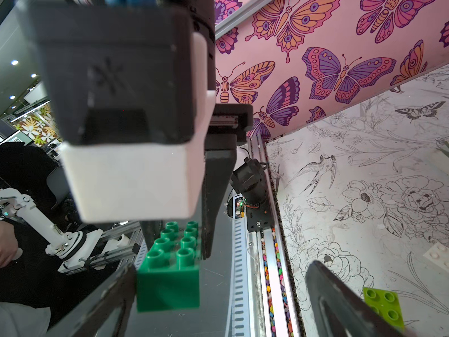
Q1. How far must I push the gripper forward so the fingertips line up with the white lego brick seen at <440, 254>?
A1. 5.4 in in the pointing direction.

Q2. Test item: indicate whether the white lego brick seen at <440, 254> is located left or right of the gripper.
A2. Hmm, right.

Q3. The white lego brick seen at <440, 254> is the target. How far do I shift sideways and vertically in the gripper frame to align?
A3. Move the gripper 12.8 in to the right and 5.9 in down.

